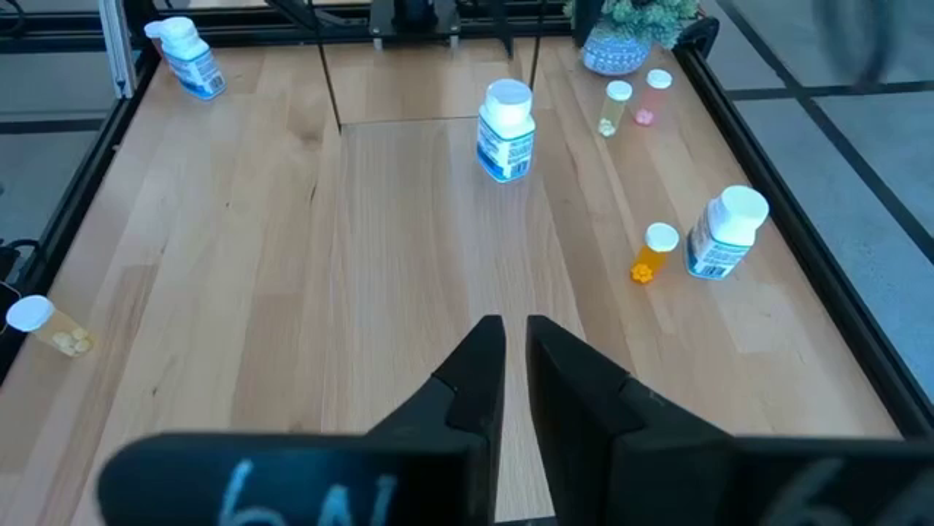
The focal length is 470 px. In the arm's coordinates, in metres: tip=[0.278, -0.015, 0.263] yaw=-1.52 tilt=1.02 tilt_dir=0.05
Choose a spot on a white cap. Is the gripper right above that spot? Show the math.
White cap: pixel (31, 311)
Where the gripper would land: below the picture
Offset right in the picture: about -0.335 m
Offset up in the picture: about 0.130 m
Picture right, in the arm's axes = (cos(yaw), sin(yaw)) = (cos(-1.52), sin(-1.52)) = (0.051, -0.999)
Picture up, in the arm's axes = (-sin(yaw), cos(yaw)) = (0.999, 0.051)
Move = offset right * picture right + offset up * picture up = -0.335 * (0.051, -0.999) + 0.130 * (0.999, 0.051) = (0.113, 0.341) m
Goal = tip + move = (0.278, -0.015) + (0.113, 0.341) = (0.391, 0.326) m
Length of the move = sqrt(0.113^2 + 0.341^2) = 0.359 m
Lined up (within 0.02 m)? 0.359 >= 0.02, so no
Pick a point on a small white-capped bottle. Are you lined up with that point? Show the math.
Small white-capped bottle: pixel (721, 235)
Where the gripper would land: below the picture
Offset right in the picture: about 0.214 m
Offset up in the picture: about 0.212 m
Picture right, in the arm's axes = (cos(yaw), sin(yaw)) = (cos(-1.52), sin(-1.52)) = (0.051, -0.999)
Picture up, in the arm's axes = (-sin(yaw), cos(yaw)) = (0.999, 0.051)
Move = offset right * picture right + offset up * picture up = 0.214 * (0.051, -0.999) + 0.212 * (0.999, 0.051) = (0.223, -0.203) m
Goal = tip + move = (0.278, -0.015) + (0.223, -0.203) = (0.501, -0.218) m
Length of the move = sqrt(0.223^2 + (-0.203)^2) = 0.302 m
Lined up (within 0.02 m)? 0.302 >= 0.02, so no
